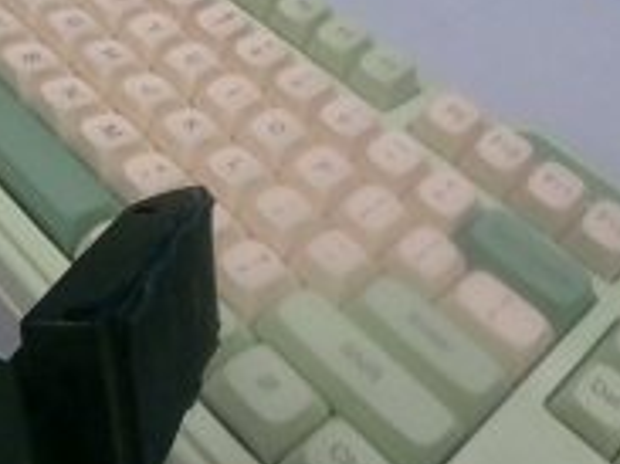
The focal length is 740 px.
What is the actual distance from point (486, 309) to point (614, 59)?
22.2 cm

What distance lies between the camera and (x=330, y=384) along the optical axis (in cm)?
16.0

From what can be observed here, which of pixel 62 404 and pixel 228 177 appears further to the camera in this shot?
pixel 228 177

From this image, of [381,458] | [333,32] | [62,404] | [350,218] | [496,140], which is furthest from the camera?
[333,32]

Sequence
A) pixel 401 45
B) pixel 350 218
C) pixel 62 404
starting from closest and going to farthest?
pixel 62 404
pixel 350 218
pixel 401 45

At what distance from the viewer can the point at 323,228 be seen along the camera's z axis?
0.190m

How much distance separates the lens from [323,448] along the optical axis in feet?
0.484

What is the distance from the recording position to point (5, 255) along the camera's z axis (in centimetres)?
17.9

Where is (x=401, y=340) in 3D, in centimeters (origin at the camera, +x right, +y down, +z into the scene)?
(2.1, 2.5, 16.8)

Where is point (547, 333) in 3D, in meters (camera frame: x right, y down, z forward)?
(0.058, 0.025, 0.174)

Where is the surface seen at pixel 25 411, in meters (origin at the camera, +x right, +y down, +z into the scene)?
(-0.025, 0.016, 0.067)

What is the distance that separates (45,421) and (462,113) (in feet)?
0.563

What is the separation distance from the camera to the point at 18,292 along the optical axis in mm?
179

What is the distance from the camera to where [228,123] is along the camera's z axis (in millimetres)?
213

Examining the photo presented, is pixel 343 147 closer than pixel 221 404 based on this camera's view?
No

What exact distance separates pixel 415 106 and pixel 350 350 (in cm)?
9.9

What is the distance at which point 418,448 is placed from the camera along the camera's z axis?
15.0cm

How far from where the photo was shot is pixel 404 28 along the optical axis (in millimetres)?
325

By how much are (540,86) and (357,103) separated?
13.2 centimetres

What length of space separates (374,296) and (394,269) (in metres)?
0.014

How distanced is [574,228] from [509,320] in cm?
4.1

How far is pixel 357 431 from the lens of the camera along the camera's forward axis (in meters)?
0.157

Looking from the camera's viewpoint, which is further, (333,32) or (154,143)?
(333,32)
